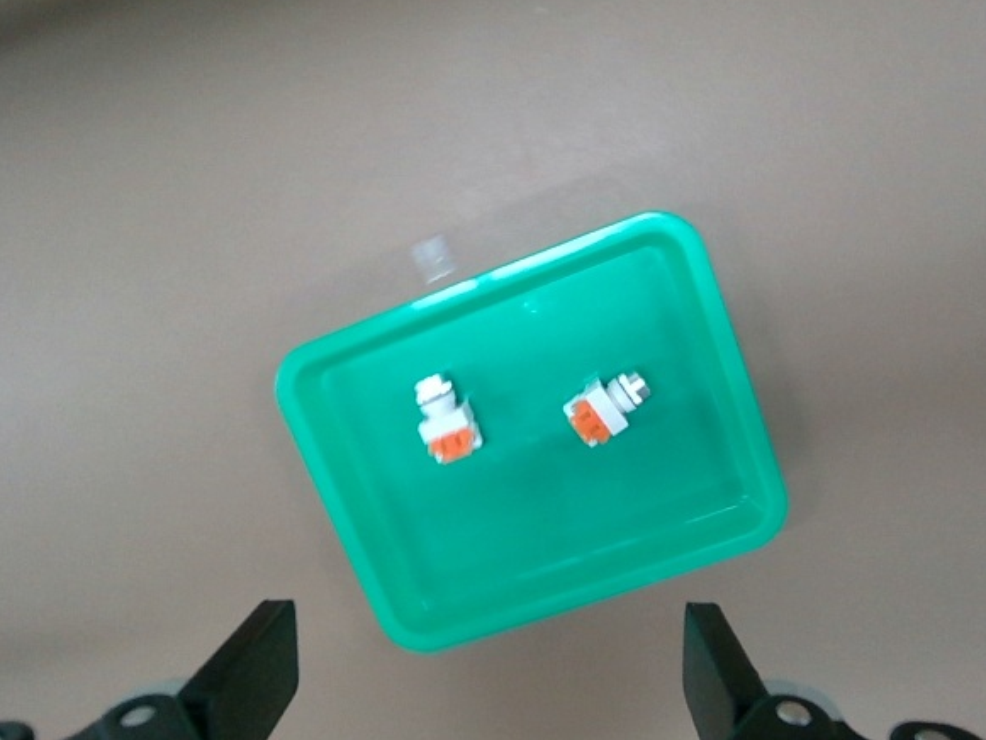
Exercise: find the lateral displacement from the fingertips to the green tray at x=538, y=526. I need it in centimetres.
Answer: Right: 1.3 centimetres.
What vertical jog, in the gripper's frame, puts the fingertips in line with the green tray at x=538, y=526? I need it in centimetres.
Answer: Down: 10.1 centimetres.
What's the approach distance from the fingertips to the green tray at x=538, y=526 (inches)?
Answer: 14.6 inches.
